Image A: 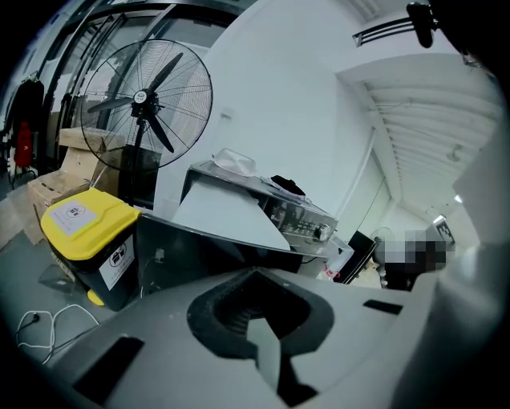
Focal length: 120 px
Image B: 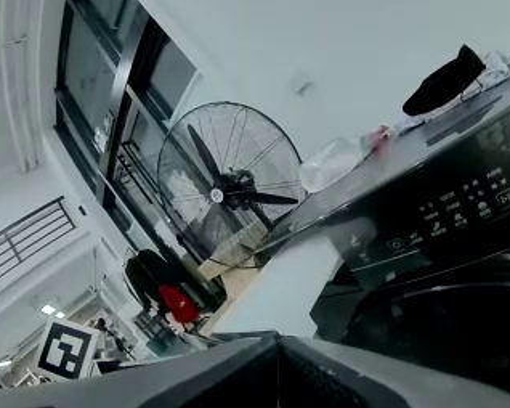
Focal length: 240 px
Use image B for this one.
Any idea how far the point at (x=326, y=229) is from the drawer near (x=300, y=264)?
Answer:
Looks like 7.8 cm.
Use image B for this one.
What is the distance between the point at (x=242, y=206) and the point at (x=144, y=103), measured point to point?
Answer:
Somewhere around 181.2 cm.
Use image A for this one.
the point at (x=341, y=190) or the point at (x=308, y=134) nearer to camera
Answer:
The closer one is the point at (x=308, y=134).
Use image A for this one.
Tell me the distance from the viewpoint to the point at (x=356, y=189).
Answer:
Its depth is about 178.1 cm.
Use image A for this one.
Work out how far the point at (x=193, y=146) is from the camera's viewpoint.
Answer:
About 83.7 cm.
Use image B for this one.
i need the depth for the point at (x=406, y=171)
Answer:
Roughly 23.5 cm.
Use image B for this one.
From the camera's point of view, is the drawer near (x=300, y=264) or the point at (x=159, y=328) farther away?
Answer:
The point at (x=159, y=328), by depth.
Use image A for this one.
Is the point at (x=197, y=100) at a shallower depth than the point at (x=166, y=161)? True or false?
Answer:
True.
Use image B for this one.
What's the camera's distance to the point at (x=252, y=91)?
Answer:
Estimated at 118.6 cm.
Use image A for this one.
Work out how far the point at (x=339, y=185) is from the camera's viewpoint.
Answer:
It's about 148.7 cm away.
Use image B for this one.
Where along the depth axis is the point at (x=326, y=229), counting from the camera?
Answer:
33.4 cm from the camera.
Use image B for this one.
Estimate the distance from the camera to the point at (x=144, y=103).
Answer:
Depth: 225.5 cm.
